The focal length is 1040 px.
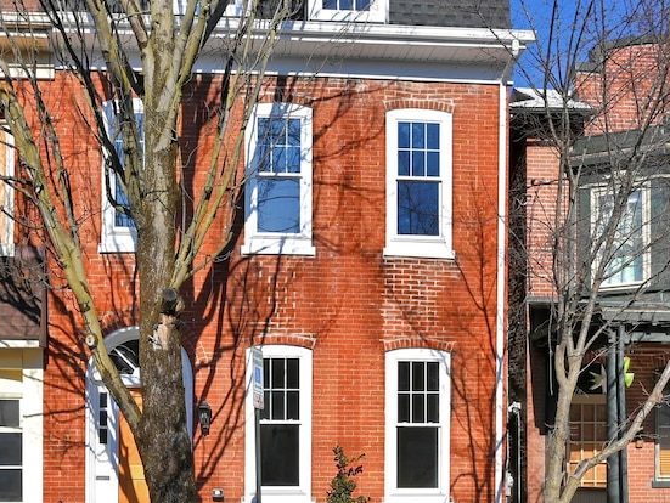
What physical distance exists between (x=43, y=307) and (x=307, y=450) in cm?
408

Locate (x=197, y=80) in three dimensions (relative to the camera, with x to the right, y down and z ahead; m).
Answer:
(-1.92, -2.38, 14.41)

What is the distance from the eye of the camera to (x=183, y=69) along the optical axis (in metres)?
11.0

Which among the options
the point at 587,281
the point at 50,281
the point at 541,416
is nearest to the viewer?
the point at 587,281

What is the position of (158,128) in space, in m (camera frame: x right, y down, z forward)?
(-1.88, -1.32, 10.98)

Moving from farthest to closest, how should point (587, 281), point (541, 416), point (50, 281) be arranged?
1. point (541, 416)
2. point (50, 281)
3. point (587, 281)

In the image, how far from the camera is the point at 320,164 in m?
14.6

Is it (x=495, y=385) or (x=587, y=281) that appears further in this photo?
(x=495, y=385)

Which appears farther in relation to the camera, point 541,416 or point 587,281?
point 541,416

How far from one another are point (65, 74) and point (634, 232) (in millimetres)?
7816

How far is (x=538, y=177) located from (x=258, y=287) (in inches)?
204

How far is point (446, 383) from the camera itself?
1470 cm

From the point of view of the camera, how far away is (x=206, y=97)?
14.4 metres

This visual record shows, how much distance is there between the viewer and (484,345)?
1483 cm

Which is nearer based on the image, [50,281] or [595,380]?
[50,281]

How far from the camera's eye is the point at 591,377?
16917 mm

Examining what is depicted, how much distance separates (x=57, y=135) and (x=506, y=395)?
733 centimetres

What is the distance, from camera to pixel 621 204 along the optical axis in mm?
10941

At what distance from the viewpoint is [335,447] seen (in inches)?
559

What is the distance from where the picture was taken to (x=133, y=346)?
14.7m

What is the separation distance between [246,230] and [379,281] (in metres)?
2.01

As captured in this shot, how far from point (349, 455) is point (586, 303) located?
4.13 meters

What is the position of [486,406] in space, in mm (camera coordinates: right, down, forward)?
(2135, 2190, 14770)
